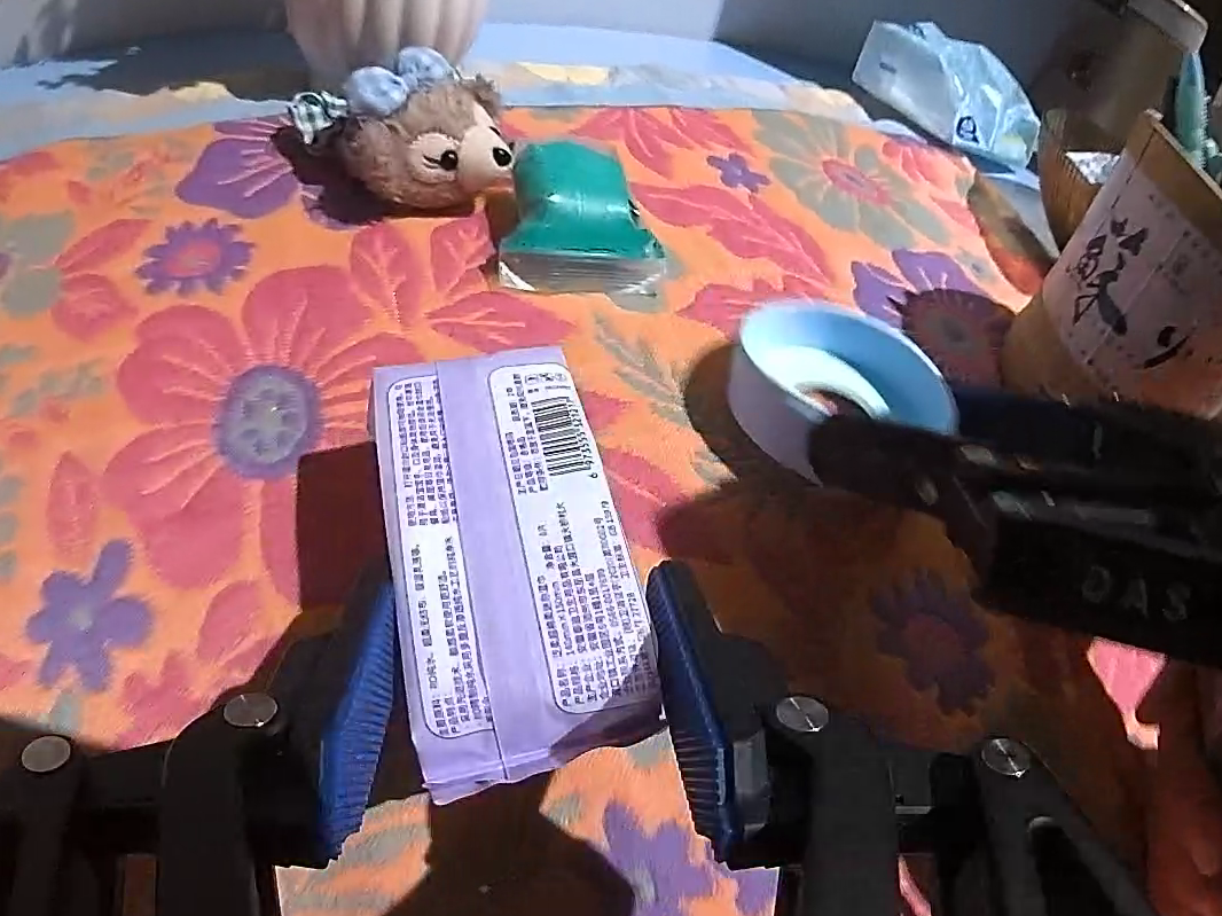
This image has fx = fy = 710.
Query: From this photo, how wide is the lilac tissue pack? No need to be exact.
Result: 39 mm
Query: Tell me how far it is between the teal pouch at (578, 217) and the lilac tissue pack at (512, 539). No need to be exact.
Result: 132 mm
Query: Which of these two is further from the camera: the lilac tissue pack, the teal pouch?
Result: the teal pouch
